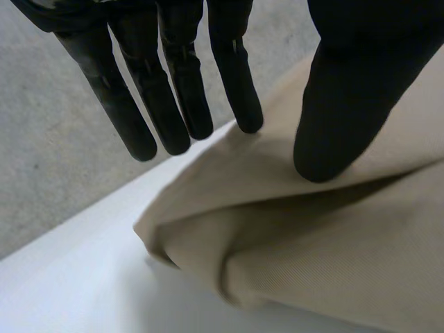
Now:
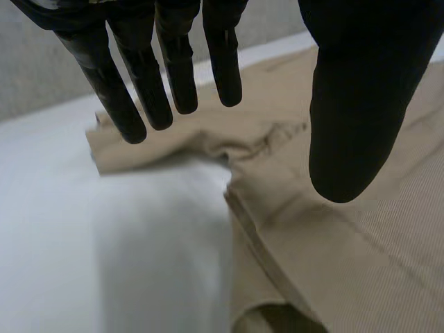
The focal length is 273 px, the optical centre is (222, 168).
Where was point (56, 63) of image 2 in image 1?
[39, 179]
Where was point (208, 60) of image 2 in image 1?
[218, 129]
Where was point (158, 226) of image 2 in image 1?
out of view
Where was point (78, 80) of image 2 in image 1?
[70, 192]
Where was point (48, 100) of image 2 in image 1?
[35, 228]
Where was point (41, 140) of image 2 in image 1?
[20, 294]
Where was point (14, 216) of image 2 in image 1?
out of view
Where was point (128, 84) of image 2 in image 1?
[133, 181]
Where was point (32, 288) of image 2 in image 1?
out of view
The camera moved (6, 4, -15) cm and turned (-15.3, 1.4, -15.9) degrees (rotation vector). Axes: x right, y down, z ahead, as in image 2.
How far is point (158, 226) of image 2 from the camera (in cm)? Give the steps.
Match in image 1: out of view, so can't triangulate
Estimated depth ≈ 30.2 cm
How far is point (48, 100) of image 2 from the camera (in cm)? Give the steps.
Match in image 1: (35, 228)
Lens distortion: small
With the camera's turn undone = (35, 228) rotated by (15.3, -1.4, 15.9) degrees = (25, 100)
Shift in x = 25 - 48 = -23 px
Pixels from centre = 25 - 222 = -197 px
Depth = (focal length * move right - pixels from centre * move ahead) / shift = (273 * 6 - (-197) * (-15)) / (-23) = (1638 - 2955) / (-23) = -1317 / (-23) = 57.3 cm
